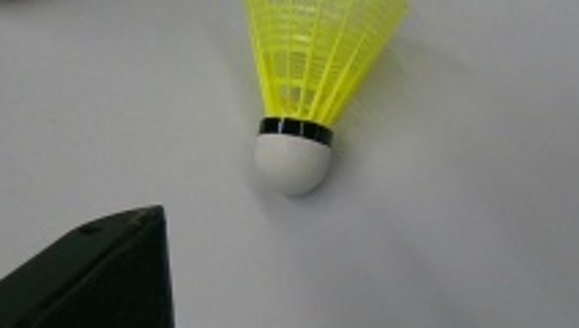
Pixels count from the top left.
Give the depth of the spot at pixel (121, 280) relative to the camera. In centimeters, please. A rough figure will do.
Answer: roughly 7 cm
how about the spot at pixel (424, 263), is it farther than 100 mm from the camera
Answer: yes
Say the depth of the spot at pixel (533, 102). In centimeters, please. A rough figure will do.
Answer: roughly 23 cm
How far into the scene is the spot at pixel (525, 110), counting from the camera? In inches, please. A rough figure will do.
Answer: roughly 9 in
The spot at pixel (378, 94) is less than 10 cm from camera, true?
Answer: no
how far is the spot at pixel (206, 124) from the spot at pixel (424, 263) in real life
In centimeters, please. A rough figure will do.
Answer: roughly 10 cm
